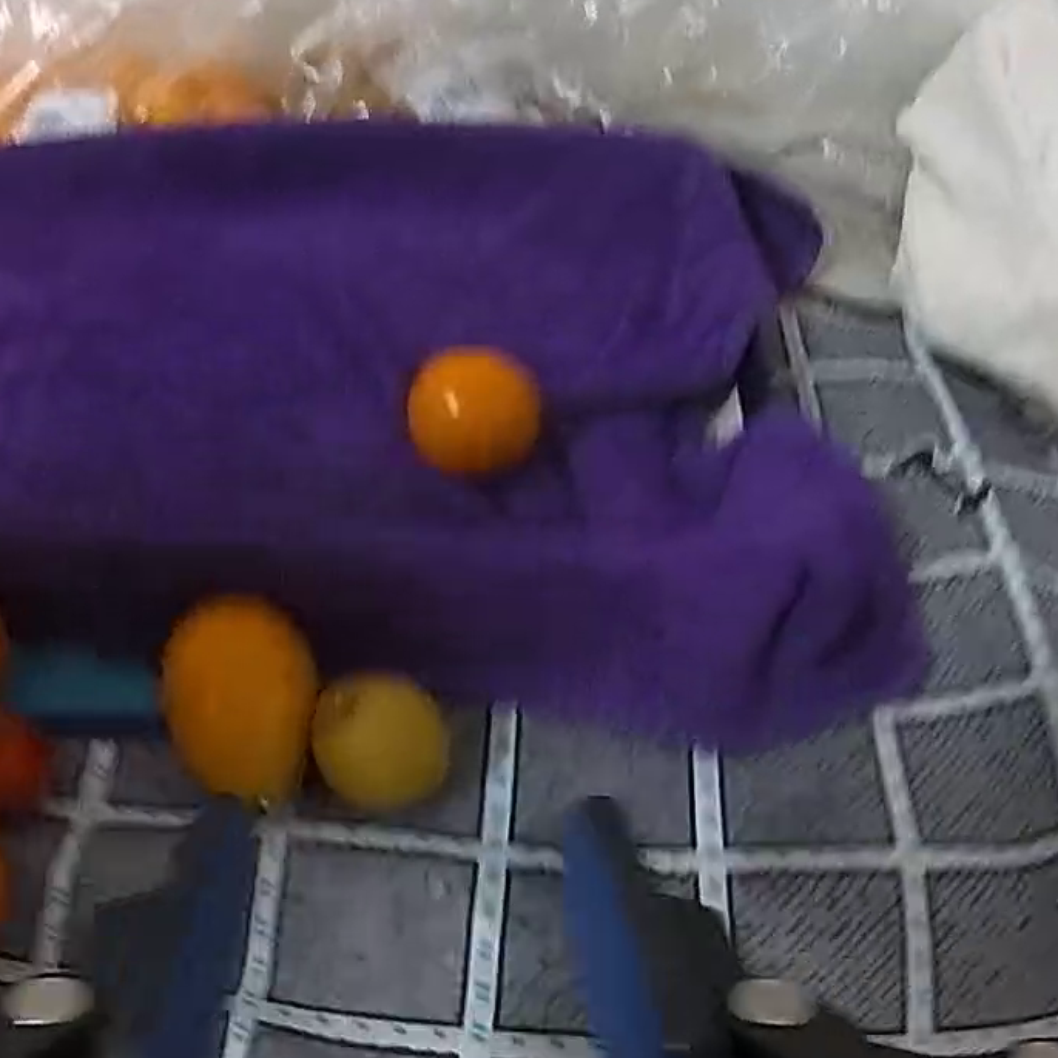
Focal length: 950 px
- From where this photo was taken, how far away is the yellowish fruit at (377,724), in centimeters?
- 17.8 cm
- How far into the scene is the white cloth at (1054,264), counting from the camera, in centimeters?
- 22.0 cm
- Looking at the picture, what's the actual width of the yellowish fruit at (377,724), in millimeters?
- 26 mm
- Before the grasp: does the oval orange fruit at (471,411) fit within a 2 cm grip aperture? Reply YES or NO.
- NO
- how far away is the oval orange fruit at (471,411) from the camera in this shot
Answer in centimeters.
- 22.3 cm
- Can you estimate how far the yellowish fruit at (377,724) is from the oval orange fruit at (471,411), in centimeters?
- 8.4 cm
